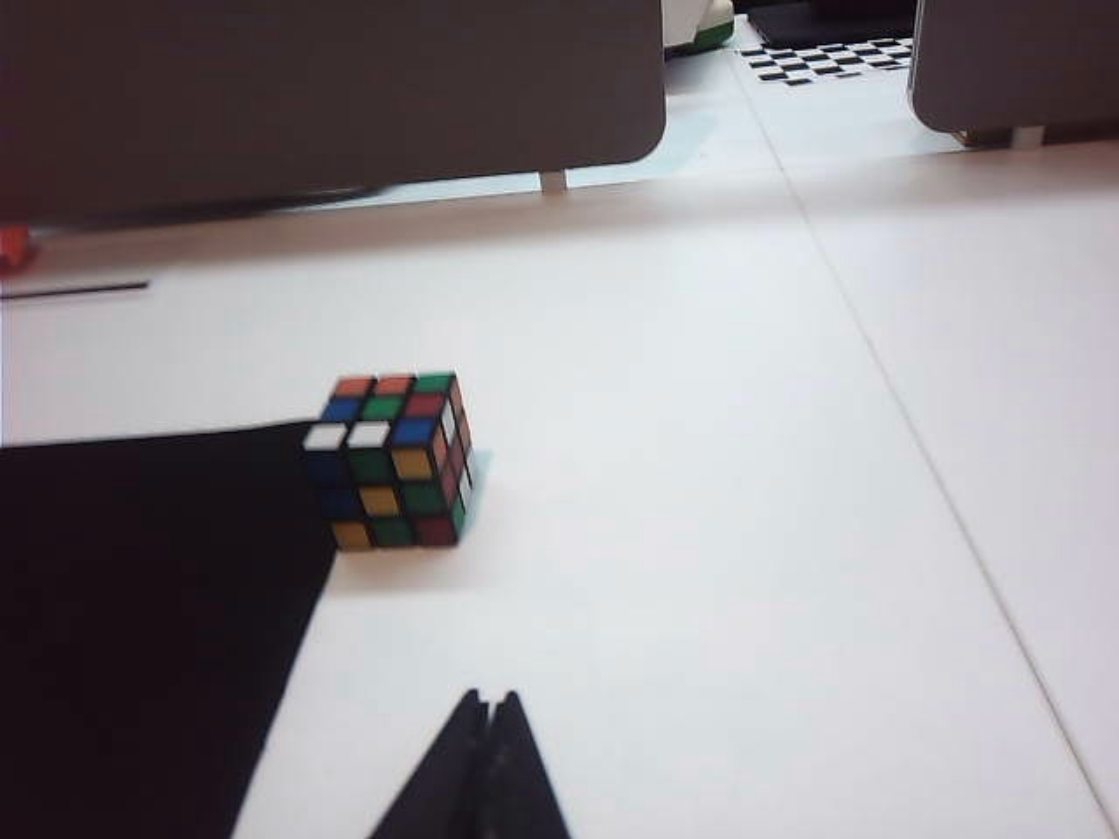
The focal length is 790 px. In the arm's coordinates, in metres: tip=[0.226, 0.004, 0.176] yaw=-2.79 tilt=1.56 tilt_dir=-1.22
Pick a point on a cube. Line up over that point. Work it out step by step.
Cube: at (392, 460)
Going straight down, the gripper lands: below the picture
Gap right in the picture ≈ -0.080 m
Gap up in the picture ≈ 0.208 m
Picture right, in the arm's axes = (cos(yaw), sin(yaw)) = (cos(-2.79), sin(-2.79)) = (-0.939, -0.344)
Picture up, in the arm's axes = (-sin(yaw), cos(yaw)) = (0.344, -0.939)
Move = gap right × picture right + gap up × picture up = -0.080 × (-0.939, -0.344) + 0.208 × (0.344, -0.939) = (0.147, -0.168) m
New position = tip + move = (0.226, 0.004) + (0.147, -0.168) = (0.373, -0.164) m
Distance to move = √(0.147² + (-0.168)²) = 0.223 m
Lined up already (within 0.02 m)? 0.223 ≥ 0.02, so no
